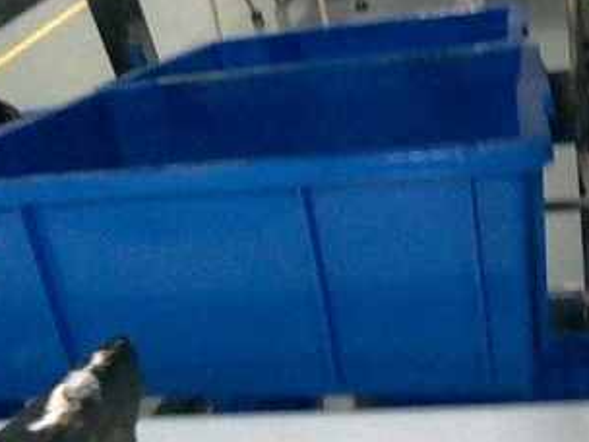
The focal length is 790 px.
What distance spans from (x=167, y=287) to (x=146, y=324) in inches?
1.39

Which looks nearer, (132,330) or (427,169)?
(427,169)

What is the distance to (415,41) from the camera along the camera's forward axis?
3.423 ft

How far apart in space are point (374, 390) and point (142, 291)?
0.165 meters

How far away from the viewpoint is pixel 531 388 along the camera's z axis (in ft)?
1.599

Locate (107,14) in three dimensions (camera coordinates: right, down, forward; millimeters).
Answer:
(-268, -301, 1162)

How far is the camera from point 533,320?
47.4 centimetres

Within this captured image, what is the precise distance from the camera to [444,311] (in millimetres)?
476

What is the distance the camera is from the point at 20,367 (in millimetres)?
586

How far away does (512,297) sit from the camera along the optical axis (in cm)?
46.3

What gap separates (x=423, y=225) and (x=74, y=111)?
1.588 feet

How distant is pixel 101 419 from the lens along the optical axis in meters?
0.092

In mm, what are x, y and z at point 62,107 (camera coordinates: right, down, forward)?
(-225, -113, 798)

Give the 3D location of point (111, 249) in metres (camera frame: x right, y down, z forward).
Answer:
(-0.115, 0.017, 0.521)

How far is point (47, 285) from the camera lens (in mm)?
545

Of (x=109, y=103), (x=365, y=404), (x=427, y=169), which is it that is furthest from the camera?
(x=109, y=103)

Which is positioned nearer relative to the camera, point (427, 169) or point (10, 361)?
point (427, 169)

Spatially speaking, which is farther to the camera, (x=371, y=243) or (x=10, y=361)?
(x=10, y=361)

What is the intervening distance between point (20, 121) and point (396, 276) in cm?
43.5

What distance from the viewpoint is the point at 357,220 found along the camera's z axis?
1.524ft

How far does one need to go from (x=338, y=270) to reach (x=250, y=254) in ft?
0.181

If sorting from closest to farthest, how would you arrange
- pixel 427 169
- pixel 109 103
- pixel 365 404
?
1. pixel 427 169
2. pixel 365 404
3. pixel 109 103
